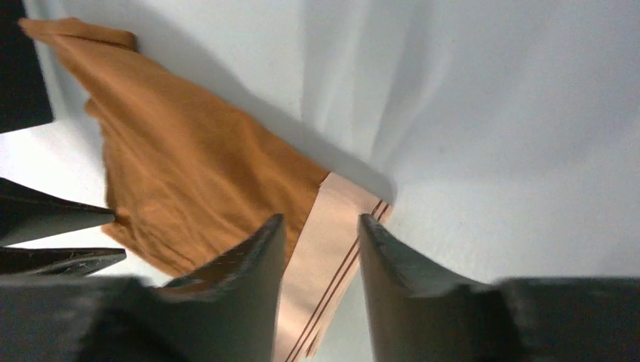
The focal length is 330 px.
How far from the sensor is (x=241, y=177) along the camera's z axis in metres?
0.178

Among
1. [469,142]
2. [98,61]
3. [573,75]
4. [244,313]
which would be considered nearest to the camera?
[244,313]

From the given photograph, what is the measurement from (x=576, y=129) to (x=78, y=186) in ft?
1.235

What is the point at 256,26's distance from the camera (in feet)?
0.504

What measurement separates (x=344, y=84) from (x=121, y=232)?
0.242 metres

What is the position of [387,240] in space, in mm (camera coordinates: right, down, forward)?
(22, 19, 108)

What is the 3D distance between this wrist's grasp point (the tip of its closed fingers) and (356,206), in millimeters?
22

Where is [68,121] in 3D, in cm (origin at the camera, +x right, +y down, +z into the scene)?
(-21.2, -5.1, 26.8)

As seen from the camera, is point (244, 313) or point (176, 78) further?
point (176, 78)

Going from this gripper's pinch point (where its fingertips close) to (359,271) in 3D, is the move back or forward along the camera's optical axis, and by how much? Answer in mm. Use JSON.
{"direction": "forward", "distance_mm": 36}

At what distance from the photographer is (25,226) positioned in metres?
0.227

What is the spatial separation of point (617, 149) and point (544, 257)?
0.050m

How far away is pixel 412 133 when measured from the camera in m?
0.140

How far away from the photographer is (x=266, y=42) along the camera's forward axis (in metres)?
0.154

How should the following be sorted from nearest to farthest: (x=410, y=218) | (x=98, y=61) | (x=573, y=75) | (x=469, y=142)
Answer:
(x=573, y=75), (x=469, y=142), (x=410, y=218), (x=98, y=61)

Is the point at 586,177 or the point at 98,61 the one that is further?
the point at 98,61

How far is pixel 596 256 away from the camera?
0.126m

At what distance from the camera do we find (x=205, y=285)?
68 mm

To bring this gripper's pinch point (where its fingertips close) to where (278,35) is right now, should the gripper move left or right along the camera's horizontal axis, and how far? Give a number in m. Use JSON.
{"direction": "left", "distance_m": 0.020}

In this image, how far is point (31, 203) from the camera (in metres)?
0.214

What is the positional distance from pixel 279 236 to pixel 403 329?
6.5cm

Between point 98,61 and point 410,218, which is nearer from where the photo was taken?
point 410,218

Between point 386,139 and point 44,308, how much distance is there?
0.431 ft

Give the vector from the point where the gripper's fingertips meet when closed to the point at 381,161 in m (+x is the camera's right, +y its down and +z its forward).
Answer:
(0.028, -0.027, 0.003)

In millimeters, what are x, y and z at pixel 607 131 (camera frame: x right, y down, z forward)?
(97, -17, 109)

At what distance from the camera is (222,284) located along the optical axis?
0.069 meters

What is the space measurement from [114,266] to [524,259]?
37.0 centimetres
